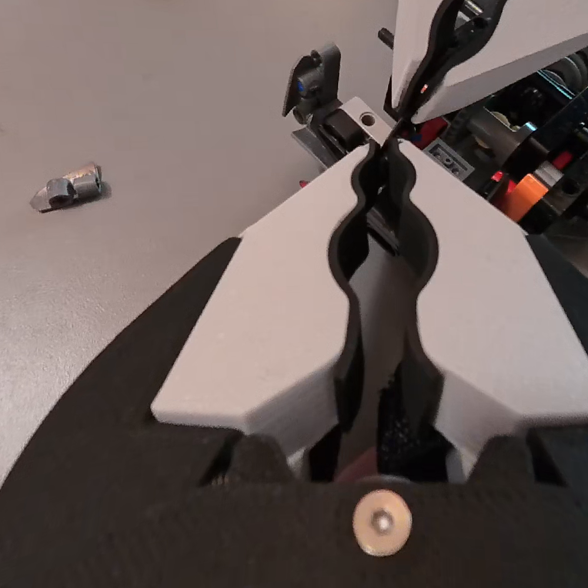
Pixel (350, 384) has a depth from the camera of 7.7 centimeters.
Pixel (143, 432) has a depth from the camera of 7.2 centimeters.
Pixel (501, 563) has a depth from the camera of 5.0 centimeters.
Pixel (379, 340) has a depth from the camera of 17.1 centimeters.
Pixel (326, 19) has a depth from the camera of 21.6 centimeters.
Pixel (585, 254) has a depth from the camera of 18.0 centimeters.
